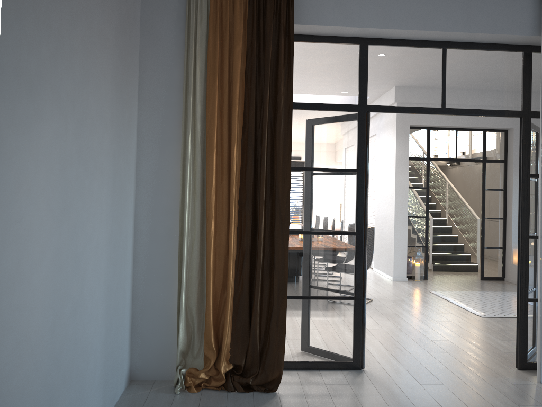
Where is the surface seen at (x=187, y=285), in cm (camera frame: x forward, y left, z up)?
(344, 61, -69)

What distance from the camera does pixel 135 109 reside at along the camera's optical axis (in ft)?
11.2

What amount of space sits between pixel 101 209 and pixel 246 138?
4.01ft

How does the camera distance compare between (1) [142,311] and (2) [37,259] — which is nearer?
(2) [37,259]

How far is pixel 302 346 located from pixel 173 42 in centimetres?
257

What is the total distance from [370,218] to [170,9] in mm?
7060

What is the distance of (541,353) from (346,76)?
8.66 ft

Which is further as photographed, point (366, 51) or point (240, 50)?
point (366, 51)

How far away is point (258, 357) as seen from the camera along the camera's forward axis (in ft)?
11.0

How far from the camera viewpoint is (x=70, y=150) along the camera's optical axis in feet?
7.07

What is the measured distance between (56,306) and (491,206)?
802 centimetres

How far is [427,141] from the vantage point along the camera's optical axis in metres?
8.33

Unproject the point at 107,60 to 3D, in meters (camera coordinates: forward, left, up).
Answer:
(2.70, 0.94, 0.75)

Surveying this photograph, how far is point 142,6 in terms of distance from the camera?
3520 mm

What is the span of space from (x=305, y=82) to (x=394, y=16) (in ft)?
2.78

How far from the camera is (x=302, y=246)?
3.79 meters

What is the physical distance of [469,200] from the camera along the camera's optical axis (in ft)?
41.6

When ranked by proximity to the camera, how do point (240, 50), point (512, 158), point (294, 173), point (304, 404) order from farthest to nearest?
point (512, 158)
point (294, 173)
point (240, 50)
point (304, 404)

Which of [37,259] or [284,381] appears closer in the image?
[37,259]

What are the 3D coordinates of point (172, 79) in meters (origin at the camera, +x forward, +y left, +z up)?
(3.53, 0.74, 0.84)

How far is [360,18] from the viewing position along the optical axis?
11.9 ft

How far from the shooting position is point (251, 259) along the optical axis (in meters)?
3.45

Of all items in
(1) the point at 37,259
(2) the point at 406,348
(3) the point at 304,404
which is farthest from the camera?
(2) the point at 406,348
